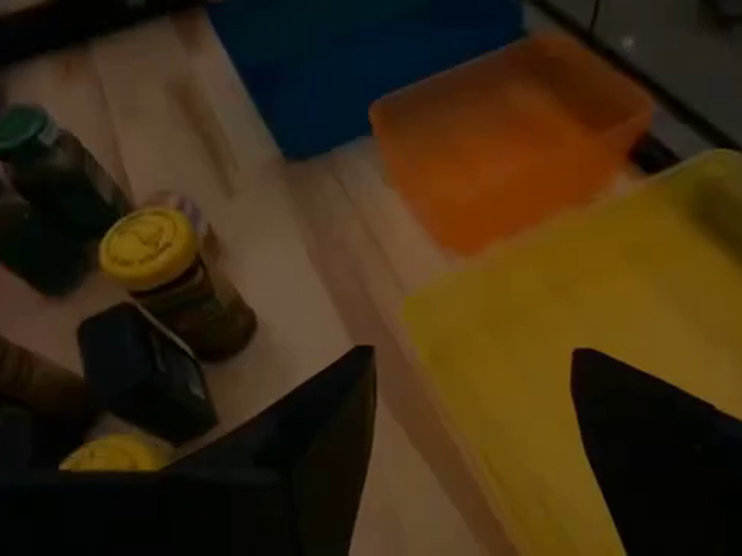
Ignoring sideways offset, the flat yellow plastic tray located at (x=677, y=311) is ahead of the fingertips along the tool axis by 217 mm.
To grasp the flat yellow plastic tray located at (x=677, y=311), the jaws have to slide right.
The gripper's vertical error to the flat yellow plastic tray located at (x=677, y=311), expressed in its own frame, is 84 mm down.
